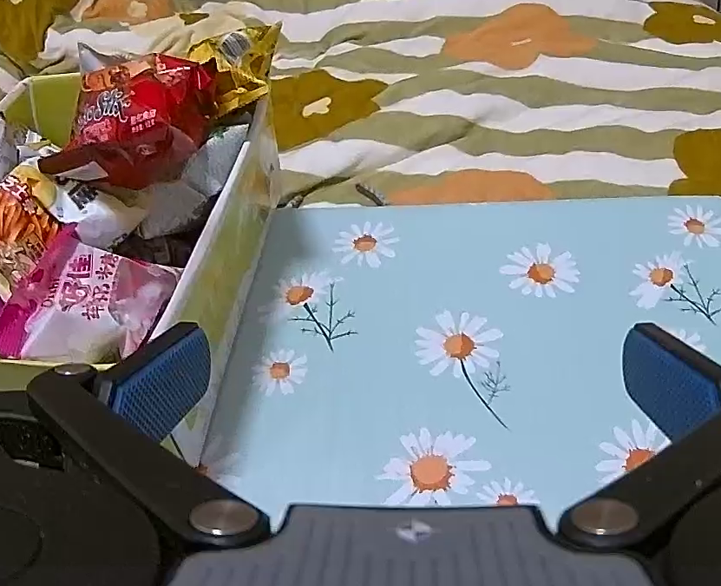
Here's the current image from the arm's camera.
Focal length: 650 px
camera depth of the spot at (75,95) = 53.7 cm.
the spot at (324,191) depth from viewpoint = 87.5 cm.
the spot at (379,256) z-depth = 51.9 cm.
